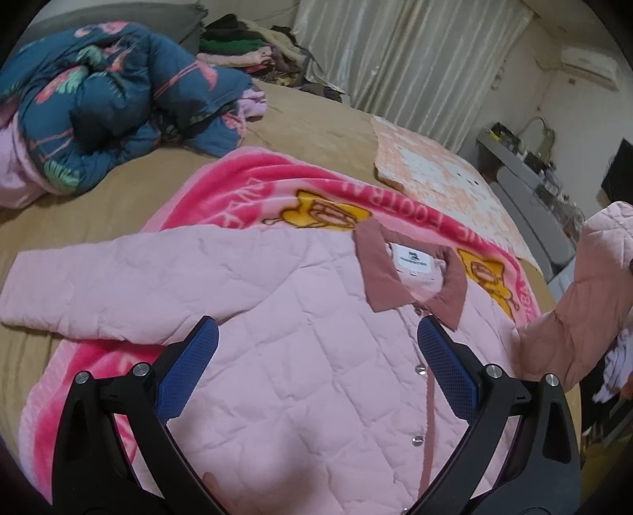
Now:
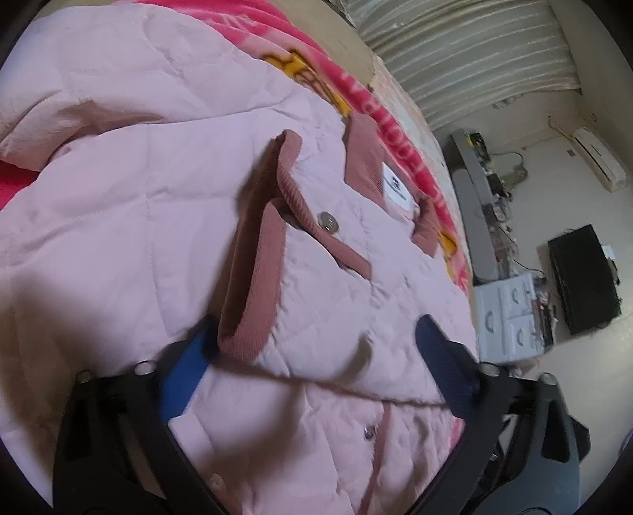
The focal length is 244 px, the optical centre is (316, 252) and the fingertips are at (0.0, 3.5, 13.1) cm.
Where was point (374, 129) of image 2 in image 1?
[377, 226]
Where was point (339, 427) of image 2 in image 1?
[386, 436]
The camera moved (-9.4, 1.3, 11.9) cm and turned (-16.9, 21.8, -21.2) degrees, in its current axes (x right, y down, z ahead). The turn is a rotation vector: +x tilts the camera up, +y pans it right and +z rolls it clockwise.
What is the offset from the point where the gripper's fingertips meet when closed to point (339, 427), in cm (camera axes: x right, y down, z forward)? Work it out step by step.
Same point in image 1: (386, 436)
Lens distortion: significant, but it mostly cancels in the depth
Without the rotation = (386, 436) rotated by (16.9, -21.8, 21.2) degrees = (240, 338)
Shift in x = 240 - 339 = -99 px
Pixels from centre = 240 - 316 = -76 px
Depth = (focal length * move right - pixels from centre * move ahead) / shift = (244 * (-9.4) - (-76) * 11.9) / (-99) = (-2293.6 - (-904.4)) / (-99) = -1389.2 / (-99) = 14.0 cm
Right of the camera ~ 1.7 cm
Down from the camera ~ 12.5 cm
From the fingertips = (right, down, depth) - fingertips = (1.7, 12.5, 14.0) - (0.0, 3.5, 13.1) = (1.7, 9.0, 0.9) cm
Between the fingers? no
